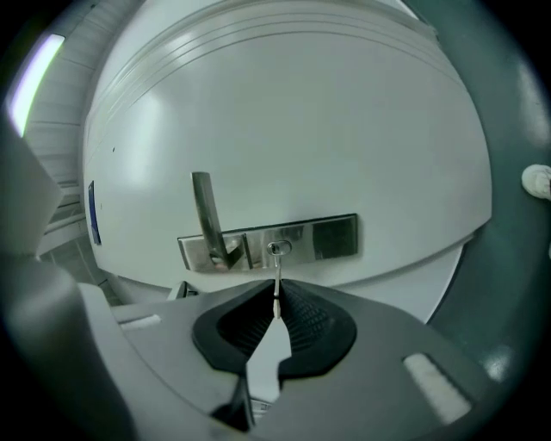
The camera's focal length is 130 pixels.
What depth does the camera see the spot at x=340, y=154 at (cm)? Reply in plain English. Looks like 19.2 cm.
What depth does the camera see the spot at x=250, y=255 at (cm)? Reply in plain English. Looks like 21.7 cm.
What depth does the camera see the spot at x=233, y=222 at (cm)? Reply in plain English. Looks like 21.7 cm.
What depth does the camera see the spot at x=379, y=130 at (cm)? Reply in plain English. Looks like 18.1 cm.
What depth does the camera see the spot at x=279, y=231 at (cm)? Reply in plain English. Looks like 20.9 cm.
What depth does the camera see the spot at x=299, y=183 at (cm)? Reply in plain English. Looks like 20.3 cm.
